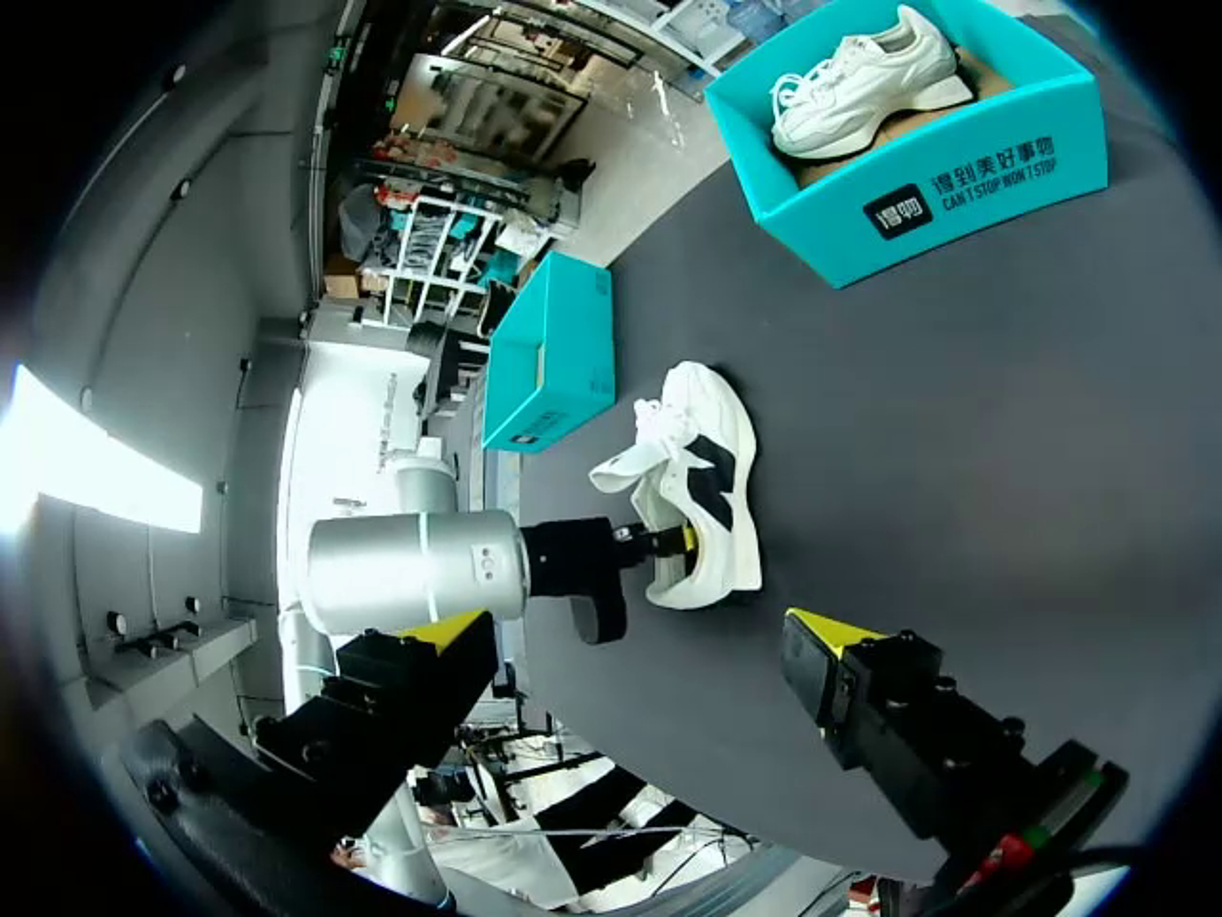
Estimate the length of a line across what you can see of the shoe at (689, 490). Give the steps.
True size ≈ 23.3 cm
Endpoints: (646, 401), (738, 588)
Size in pixels = √((738 − 646)² + (588 − 401)²) = 208 px
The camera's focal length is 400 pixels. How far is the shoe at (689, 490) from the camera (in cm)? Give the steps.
Depth = focal length × true size / size in pixels = 400 × 23.3 / 208 = 44.8 cm
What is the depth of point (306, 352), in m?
3.548
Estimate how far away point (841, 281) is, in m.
0.342
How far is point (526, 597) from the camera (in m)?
0.303
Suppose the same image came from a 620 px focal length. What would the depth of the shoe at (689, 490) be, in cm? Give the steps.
Depth = focal length × true size / size in pixels = 620 × 23.3 / 208 = 69.5 cm
